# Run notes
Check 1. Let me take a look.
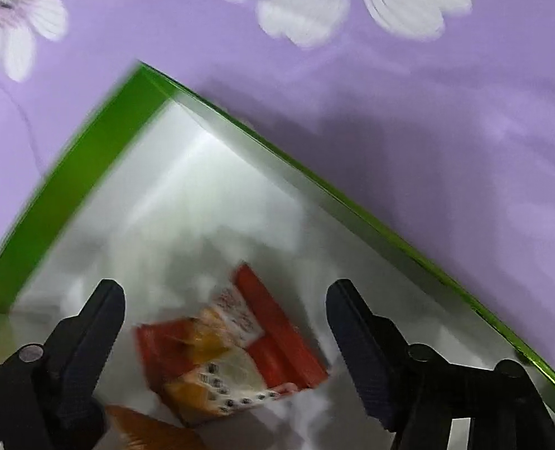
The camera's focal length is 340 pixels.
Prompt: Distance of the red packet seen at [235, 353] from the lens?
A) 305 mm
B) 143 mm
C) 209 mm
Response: B) 143 mm

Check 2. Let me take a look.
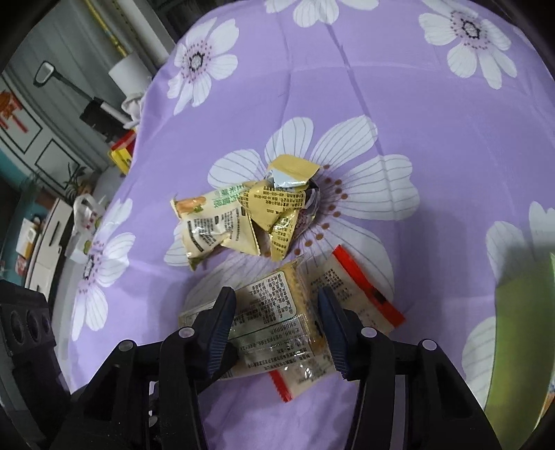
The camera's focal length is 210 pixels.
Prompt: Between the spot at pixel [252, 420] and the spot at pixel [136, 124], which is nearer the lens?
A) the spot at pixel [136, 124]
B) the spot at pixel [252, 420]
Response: B) the spot at pixel [252, 420]

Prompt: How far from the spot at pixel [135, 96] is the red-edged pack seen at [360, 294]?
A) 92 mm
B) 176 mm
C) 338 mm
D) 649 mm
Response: D) 649 mm

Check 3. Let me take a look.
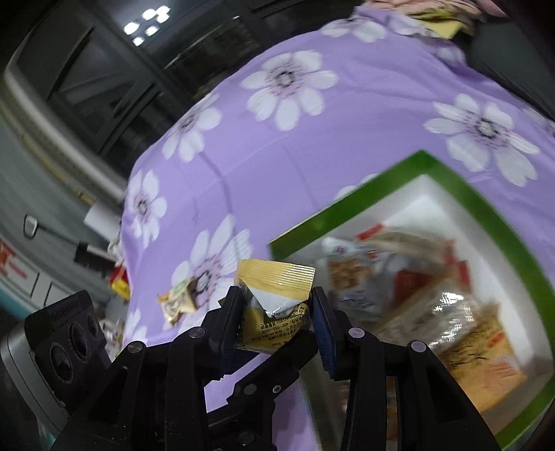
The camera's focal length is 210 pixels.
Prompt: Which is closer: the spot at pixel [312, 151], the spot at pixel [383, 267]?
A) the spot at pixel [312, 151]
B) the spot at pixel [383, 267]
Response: B) the spot at pixel [383, 267]

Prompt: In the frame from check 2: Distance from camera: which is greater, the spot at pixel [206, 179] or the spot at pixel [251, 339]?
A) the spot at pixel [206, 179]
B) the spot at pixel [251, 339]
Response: A) the spot at pixel [206, 179]

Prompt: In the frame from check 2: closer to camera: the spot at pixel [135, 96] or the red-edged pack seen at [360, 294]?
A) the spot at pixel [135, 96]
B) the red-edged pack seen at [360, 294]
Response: B) the red-edged pack seen at [360, 294]

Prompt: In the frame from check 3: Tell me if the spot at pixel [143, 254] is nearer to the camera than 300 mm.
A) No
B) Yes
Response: A) No

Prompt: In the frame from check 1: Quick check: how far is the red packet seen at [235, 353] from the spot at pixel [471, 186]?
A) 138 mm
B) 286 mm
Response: A) 138 mm

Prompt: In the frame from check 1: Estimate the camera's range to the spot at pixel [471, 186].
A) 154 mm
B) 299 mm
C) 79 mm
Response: A) 154 mm

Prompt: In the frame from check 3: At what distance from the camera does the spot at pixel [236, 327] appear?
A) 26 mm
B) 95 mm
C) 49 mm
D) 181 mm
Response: B) 95 mm

